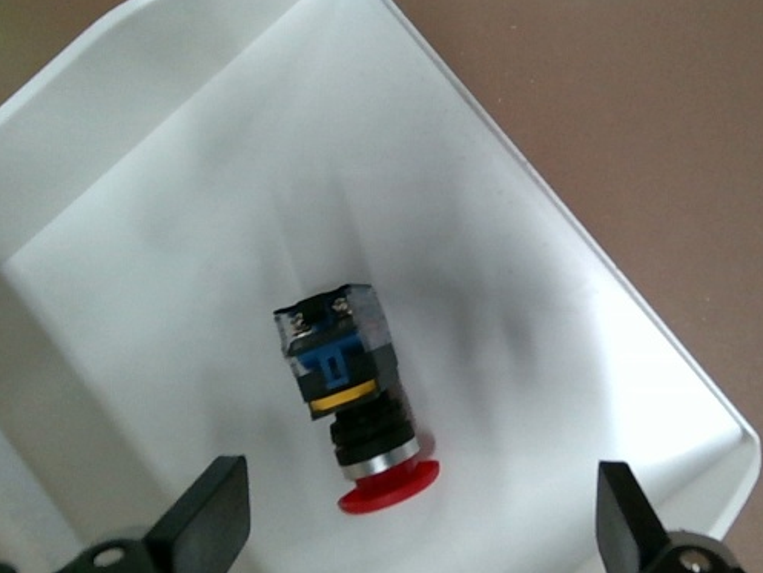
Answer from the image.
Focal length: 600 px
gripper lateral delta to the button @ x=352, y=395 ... Left: 2.8 cm
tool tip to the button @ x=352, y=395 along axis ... 4.0 cm
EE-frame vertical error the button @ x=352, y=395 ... Up: 0.9 cm
